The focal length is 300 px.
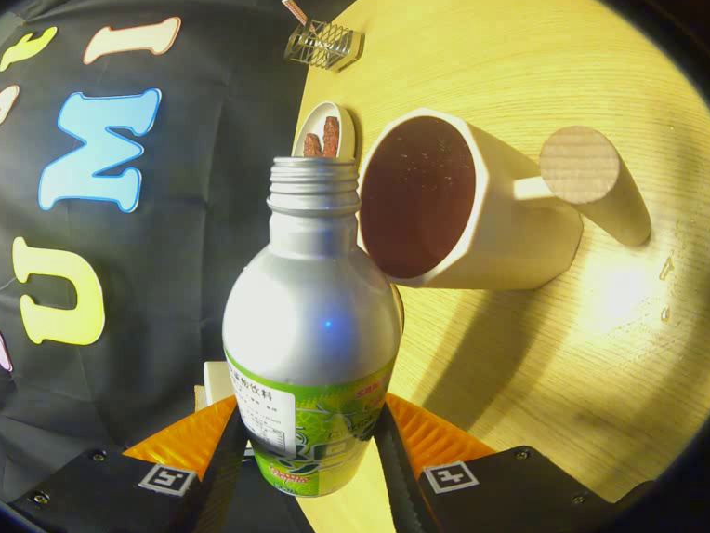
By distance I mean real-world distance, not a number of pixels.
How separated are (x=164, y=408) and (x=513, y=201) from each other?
91.0 cm

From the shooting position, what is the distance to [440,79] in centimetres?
23.9

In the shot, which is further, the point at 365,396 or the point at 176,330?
the point at 176,330

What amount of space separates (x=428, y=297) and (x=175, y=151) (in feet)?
2.073

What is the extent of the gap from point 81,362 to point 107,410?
191 millimetres

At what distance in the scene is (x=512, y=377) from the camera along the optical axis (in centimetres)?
18.6

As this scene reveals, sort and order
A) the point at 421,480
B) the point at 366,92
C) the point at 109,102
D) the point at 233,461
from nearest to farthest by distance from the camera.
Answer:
1. the point at 421,480
2. the point at 233,461
3. the point at 366,92
4. the point at 109,102

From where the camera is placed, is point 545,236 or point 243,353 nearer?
point 243,353

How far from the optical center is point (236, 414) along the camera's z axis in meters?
0.114

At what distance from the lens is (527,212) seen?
109mm

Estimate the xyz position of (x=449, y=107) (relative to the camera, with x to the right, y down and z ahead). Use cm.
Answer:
(9.2, -16.7, 23.6)

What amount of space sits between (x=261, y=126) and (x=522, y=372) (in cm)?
72.3

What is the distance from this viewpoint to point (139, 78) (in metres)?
0.451

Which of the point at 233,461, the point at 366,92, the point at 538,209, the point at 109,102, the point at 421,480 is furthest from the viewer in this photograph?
the point at 109,102

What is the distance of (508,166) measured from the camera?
10.2 centimetres

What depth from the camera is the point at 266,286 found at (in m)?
0.086

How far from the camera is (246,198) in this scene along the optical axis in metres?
0.644

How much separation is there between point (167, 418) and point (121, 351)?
0.272 m

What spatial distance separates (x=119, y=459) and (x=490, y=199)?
0.159 metres

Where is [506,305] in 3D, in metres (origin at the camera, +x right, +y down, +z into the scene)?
(0.110, 0.030, 0.199)

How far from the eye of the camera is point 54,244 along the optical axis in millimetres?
442

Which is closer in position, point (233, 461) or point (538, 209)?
point (233, 461)

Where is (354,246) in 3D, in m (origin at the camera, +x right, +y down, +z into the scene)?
(0.000, -0.007, 0.097)
